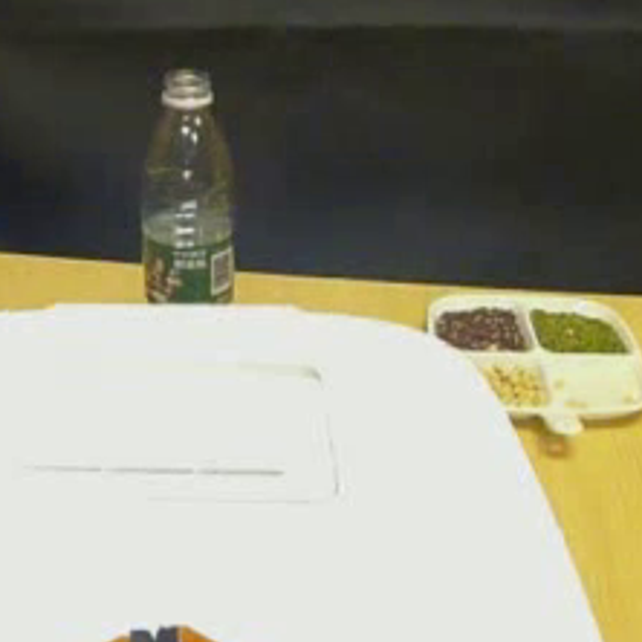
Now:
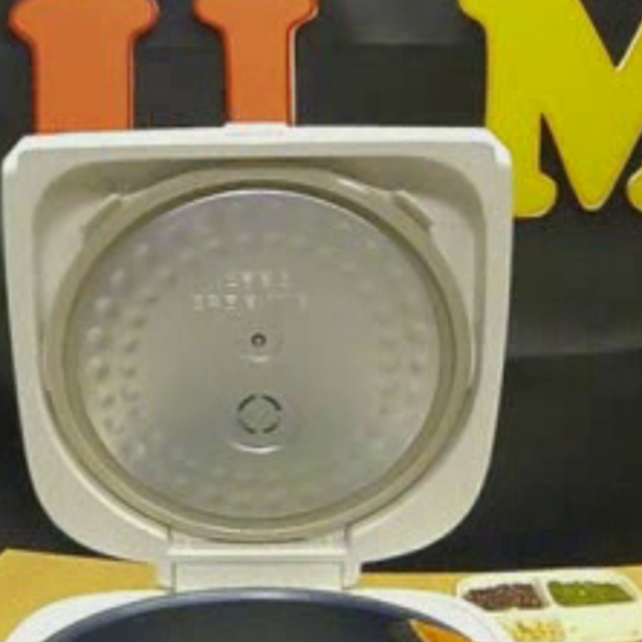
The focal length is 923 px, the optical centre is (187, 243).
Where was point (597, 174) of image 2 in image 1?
out of view
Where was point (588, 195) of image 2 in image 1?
out of view
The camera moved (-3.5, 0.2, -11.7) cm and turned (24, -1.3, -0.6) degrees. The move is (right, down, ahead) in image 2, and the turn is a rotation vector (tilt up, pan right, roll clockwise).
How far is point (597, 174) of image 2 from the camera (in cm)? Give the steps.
In image 1: out of view, so can't triangulate
Depth ≈ 87.3 cm
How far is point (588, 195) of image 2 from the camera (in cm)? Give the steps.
In image 1: out of view, so can't triangulate
Depth ≈ 87.4 cm
